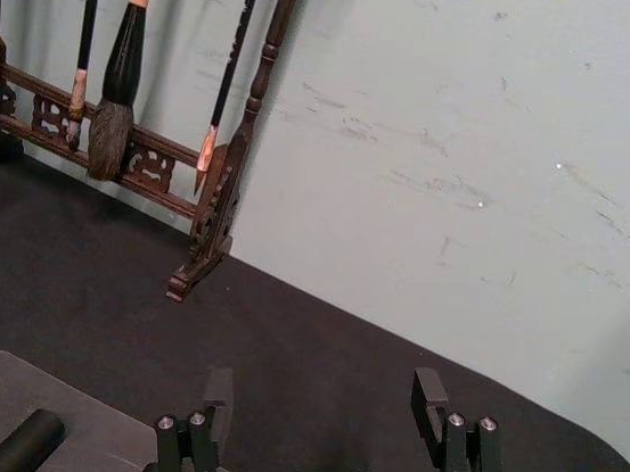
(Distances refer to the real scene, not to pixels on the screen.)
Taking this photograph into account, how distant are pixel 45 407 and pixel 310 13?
1.083ft

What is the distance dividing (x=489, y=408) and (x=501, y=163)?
0.21 m

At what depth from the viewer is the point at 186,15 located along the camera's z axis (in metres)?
0.39

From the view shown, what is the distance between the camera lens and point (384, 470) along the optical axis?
0.956ft

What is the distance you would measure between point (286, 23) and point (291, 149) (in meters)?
0.11

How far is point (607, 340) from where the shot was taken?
0.39m

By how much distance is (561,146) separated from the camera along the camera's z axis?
0.34 m

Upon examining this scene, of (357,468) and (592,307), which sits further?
(592,307)

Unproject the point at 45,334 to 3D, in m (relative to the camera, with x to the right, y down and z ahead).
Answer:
(-0.177, 0.065, 0.286)

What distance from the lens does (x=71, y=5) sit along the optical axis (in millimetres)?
414

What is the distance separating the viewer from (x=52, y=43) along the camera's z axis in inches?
17.06

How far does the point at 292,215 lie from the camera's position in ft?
1.38

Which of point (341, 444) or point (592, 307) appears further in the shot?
point (592, 307)

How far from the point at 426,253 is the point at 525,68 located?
164mm

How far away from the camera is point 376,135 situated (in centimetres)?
37.7

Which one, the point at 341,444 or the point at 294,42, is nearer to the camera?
the point at 341,444

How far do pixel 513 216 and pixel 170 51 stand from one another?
33.0cm

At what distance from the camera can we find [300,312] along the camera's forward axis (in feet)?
1.35

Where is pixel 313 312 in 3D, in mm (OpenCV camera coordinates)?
(-1, 71, 420)

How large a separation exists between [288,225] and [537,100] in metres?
0.23

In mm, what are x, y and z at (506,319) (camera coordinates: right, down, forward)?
(170, 74, 402)
